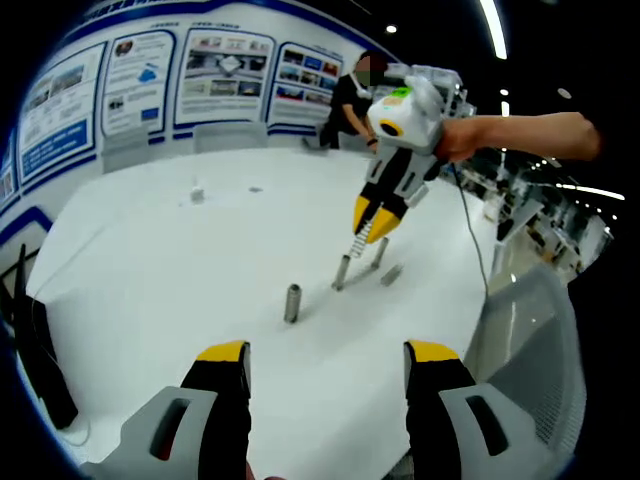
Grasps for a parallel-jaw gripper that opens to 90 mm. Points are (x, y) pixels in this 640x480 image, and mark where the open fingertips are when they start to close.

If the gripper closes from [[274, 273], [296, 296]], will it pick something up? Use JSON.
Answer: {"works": false, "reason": "finger_hits_object"}

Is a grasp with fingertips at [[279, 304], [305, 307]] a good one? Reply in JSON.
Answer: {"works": true}

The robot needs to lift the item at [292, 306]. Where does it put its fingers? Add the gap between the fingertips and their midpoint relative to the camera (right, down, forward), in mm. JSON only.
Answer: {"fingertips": [[276, 304], [308, 308]], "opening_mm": 36, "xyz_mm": [-35, 70, 232]}

